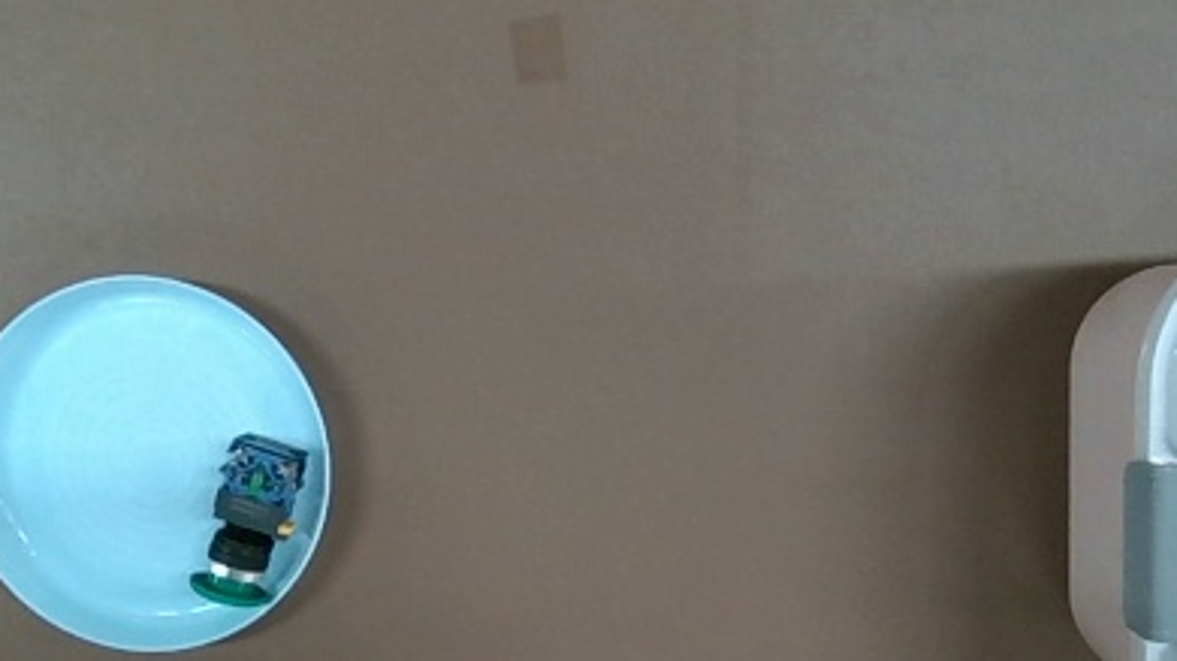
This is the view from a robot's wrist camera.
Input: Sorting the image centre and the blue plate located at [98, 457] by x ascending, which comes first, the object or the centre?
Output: The object
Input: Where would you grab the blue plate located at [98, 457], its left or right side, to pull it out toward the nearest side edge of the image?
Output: Left
